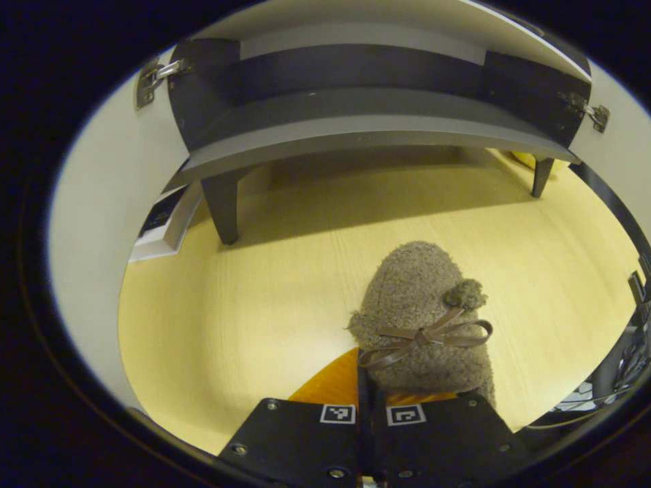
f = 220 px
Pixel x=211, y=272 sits 20.6 centimetres from the camera.
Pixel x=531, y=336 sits 11.1 centimetres from the camera.
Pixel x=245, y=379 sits 13.4 centimetres from the camera.
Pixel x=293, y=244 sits 21.1 centimetres from the camera.
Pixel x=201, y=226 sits 25.8 centimetres from the camera.
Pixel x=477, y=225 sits 20.0 centimetres from the camera.
